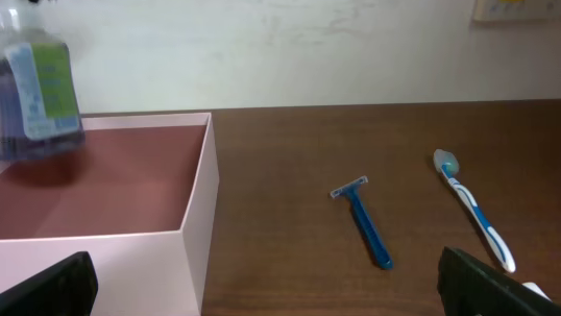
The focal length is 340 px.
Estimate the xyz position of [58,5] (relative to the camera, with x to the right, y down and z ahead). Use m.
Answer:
(-0.363, -0.250, 0.518)

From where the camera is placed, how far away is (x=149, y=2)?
523 mm

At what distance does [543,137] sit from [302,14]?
1.332ft

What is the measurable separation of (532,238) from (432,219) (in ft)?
0.288

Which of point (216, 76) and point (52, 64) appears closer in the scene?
point (52, 64)

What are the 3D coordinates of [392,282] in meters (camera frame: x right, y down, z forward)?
(0.094, 0.105, 0.297)

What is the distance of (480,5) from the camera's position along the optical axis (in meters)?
0.545

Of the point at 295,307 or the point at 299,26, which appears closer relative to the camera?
the point at 295,307

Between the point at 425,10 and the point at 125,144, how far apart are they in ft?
1.640

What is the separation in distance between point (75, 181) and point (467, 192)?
46.2 centimetres

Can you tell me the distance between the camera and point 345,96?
62.8 cm

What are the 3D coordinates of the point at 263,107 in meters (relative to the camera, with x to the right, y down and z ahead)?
(-0.033, -0.093, 0.625)

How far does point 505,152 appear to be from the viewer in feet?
1.583

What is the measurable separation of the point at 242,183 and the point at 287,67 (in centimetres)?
26.2

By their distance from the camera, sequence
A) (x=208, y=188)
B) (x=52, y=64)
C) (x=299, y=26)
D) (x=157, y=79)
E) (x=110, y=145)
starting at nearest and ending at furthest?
(x=52, y=64)
(x=208, y=188)
(x=110, y=145)
(x=299, y=26)
(x=157, y=79)

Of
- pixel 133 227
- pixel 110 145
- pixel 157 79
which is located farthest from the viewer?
pixel 157 79

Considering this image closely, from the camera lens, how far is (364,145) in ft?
1.647

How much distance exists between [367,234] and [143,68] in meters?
0.471

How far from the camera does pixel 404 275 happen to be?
0.302 meters

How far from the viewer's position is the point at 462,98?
0.640 m

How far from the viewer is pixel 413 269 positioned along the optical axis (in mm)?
309

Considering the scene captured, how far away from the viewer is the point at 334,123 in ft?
1.854

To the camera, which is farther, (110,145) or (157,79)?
(157,79)
